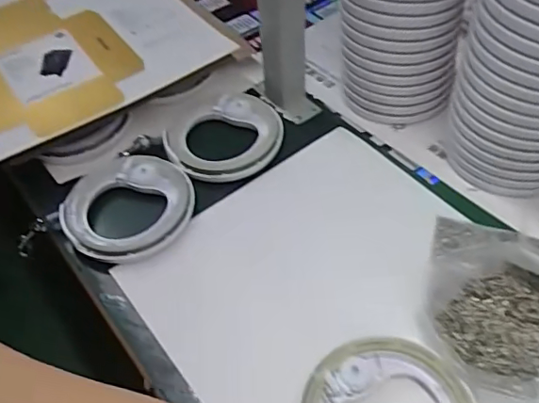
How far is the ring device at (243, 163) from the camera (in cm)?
62.3
